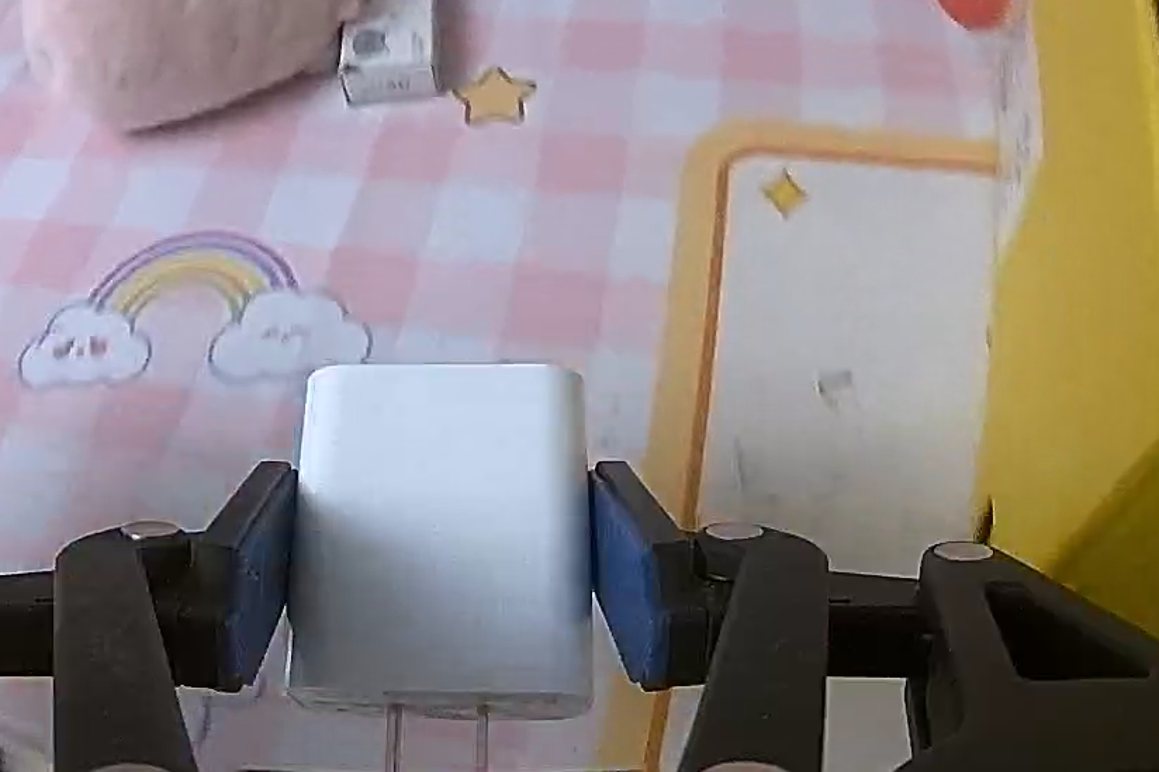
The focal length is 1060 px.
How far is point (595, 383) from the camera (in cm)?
26.1
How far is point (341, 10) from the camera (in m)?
0.33
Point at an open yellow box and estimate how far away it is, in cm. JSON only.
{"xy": [1093, 146], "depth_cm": 17.4}
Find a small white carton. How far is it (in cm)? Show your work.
Position in the image: (391, 37)
Endpoints: (341, 39), (439, 32)
Size in the image = sqrt((439 - 341)^2 + (39 - 32)^2) = 98 px
Real size ≈ 3.2 cm
Distance = focal length * real size / size in the image = 1060 * 3.2 / 98 = 34.6 cm
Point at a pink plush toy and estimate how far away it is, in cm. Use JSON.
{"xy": [179, 4], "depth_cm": 30.1}
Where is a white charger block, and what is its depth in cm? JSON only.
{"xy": [443, 539], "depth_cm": 13.0}
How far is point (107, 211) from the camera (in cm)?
32.6
